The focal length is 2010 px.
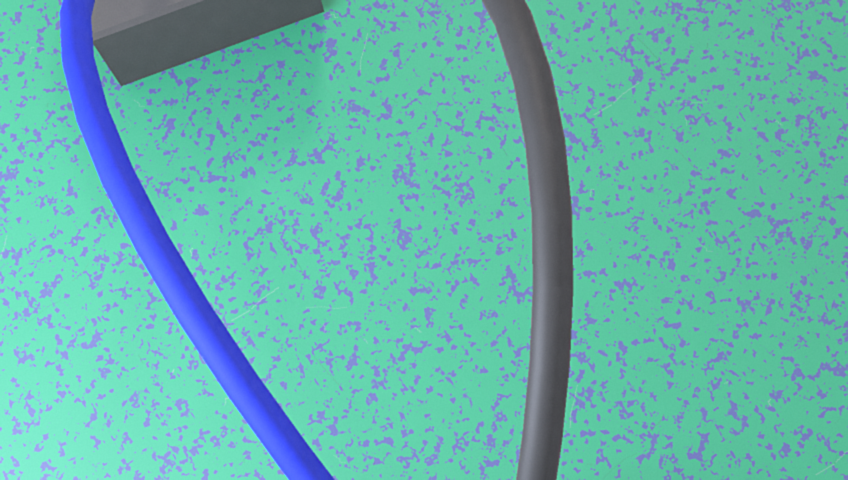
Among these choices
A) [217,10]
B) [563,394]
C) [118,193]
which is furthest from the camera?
[217,10]

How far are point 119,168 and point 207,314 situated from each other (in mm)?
51

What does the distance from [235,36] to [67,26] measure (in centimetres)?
20.6

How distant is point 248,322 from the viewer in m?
0.787

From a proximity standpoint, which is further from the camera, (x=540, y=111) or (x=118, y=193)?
(x=118, y=193)

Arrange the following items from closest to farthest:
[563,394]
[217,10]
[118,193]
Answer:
[563,394], [118,193], [217,10]

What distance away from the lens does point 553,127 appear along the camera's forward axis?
50.5cm

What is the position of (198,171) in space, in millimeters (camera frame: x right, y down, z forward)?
(-90, -27, 801)

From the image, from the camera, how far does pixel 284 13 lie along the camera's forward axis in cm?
79.5

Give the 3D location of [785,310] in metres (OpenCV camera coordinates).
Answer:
(0.140, 0.027, 0.781)

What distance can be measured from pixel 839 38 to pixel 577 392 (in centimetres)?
17.7

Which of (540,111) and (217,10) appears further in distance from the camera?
(217,10)

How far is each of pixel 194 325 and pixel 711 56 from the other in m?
0.339

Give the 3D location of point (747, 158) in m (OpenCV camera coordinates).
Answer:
(0.128, -0.032, 0.793)

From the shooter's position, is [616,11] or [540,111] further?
[616,11]

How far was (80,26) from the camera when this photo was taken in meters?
0.596

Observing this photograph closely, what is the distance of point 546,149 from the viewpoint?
50.2cm

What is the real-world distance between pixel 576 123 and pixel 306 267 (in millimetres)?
121

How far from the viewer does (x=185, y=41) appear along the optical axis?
0.784m

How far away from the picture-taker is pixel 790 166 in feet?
2.599

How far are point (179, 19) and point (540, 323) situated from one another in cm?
30.8

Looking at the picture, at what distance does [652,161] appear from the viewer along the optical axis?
2.607 ft

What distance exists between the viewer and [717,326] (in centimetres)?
78.0
